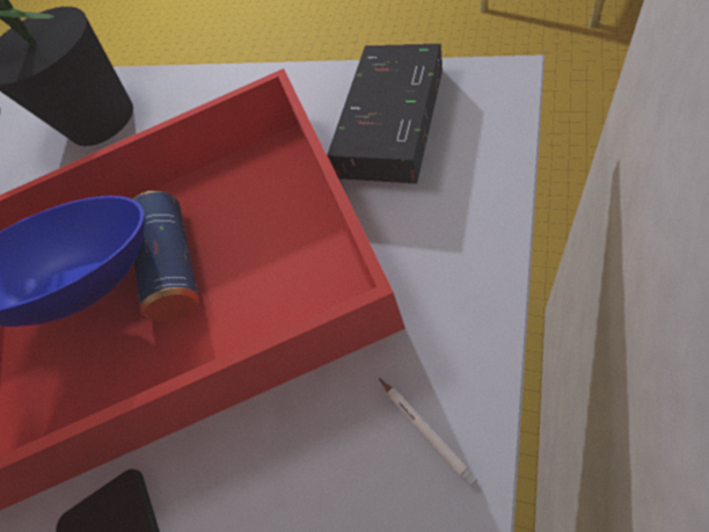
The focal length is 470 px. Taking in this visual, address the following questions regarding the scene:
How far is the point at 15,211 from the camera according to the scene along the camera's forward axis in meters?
0.518

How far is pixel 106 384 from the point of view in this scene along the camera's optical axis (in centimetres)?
44.9

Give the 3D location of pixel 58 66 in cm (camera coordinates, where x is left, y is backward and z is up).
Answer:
(33.6, -51.9, 22.7)

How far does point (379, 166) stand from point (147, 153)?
10.29 inches

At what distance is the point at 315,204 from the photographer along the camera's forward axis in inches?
19.63

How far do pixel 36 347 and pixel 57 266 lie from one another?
0.089 meters

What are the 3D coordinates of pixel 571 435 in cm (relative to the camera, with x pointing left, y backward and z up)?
(-29.0, -65.6, -22.4)

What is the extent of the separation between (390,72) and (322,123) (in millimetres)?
99

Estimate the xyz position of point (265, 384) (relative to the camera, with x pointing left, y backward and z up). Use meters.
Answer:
(0.075, -0.404, -0.099)

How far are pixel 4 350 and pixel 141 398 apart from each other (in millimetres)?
251

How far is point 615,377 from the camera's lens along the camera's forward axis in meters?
0.456

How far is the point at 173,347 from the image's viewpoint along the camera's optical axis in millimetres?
453

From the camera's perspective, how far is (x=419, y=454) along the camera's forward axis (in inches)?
14.49

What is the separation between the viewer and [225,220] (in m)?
0.514

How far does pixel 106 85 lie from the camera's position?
58.4cm

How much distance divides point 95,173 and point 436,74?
0.394m

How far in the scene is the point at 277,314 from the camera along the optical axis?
17.57 inches

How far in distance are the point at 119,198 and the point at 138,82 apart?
0.998 feet
